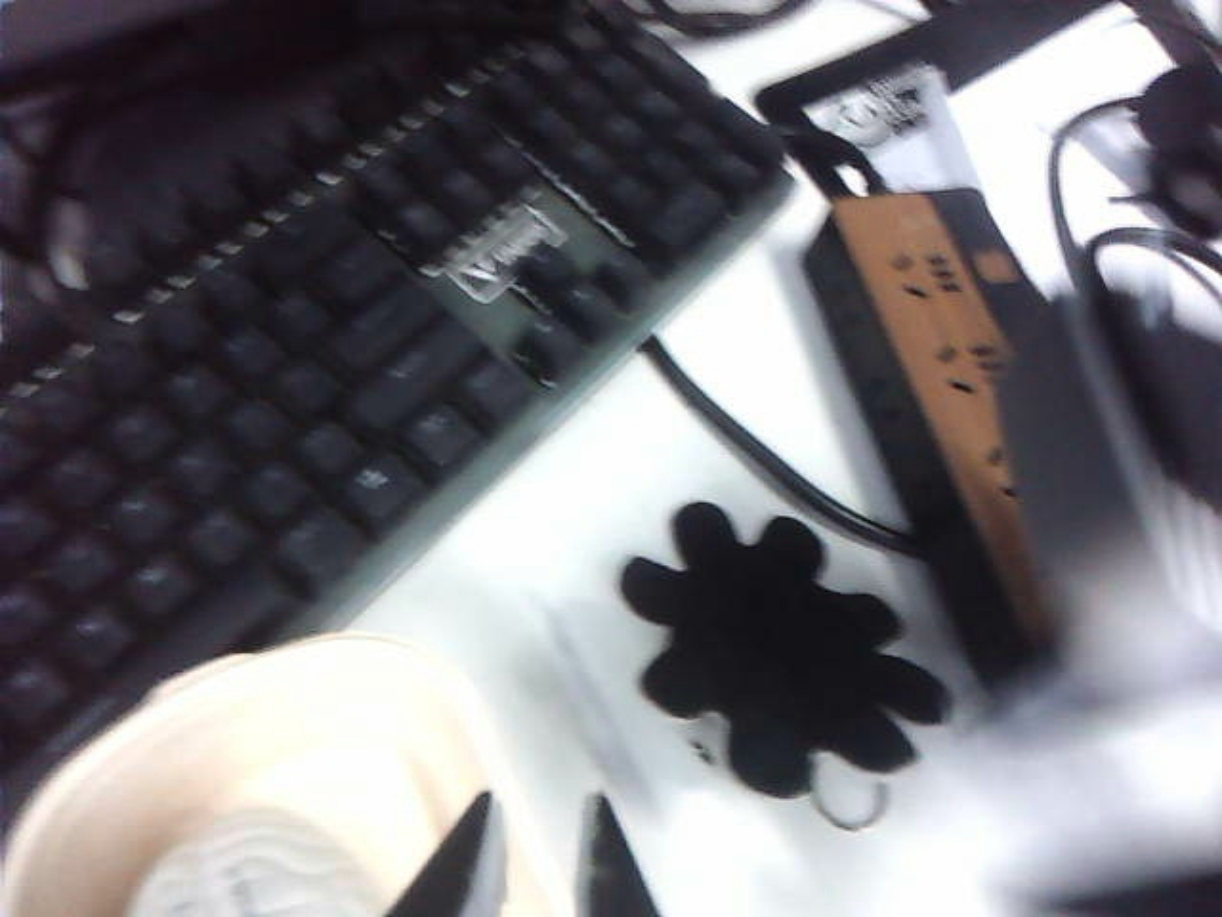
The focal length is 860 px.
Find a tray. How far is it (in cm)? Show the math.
Location: (172, 744)
Endpoints: (50, 775), (512, 775)
Size in the image = 512 - 50 = 462 px
True size ≈ 10.8 cm
Depth = focal length · true size / size in the image = 860 · 10.8 / 462 = 20.1 cm
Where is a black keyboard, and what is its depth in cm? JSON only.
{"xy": [287, 383], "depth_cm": 26.1}
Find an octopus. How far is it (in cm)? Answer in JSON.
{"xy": [776, 648], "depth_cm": 24.0}
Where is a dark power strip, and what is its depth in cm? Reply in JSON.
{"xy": [953, 383], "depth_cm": 30.8}
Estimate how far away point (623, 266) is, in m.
0.30
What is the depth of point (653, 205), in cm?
31.0
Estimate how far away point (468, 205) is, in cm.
29.6
